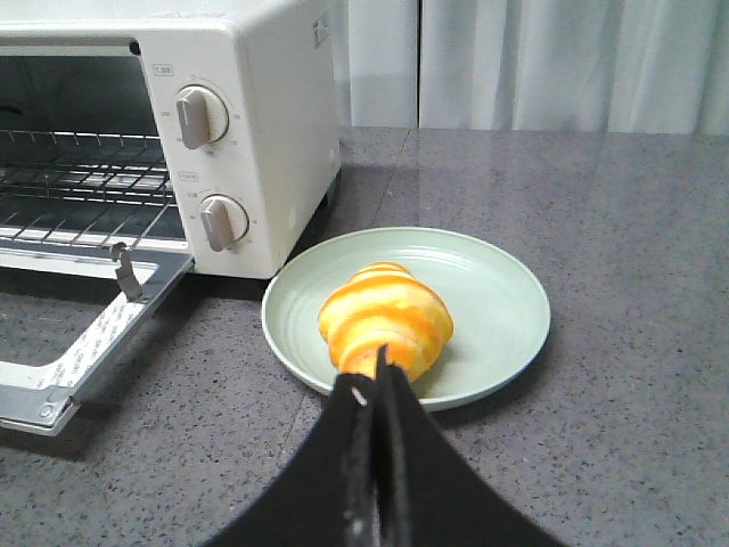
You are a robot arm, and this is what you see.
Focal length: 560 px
Input: Is the surface at (x=198, y=105) nearer the camera than the surface at (x=640, y=280), or is it the reverse?
Output: Closer: the surface at (x=198, y=105)
Input: What's the range from the camera to the surface at (x=433, y=236)?
Output: Looks like 46.4 cm.
Input: Tell me how far into the scene the surface at (x=586, y=448) sits, measured from the camera.
Output: Its depth is about 31.2 cm.
Input: From where this photo was taken, how far away is the surface at (x=463, y=443)?
Output: Its depth is about 31.8 cm.
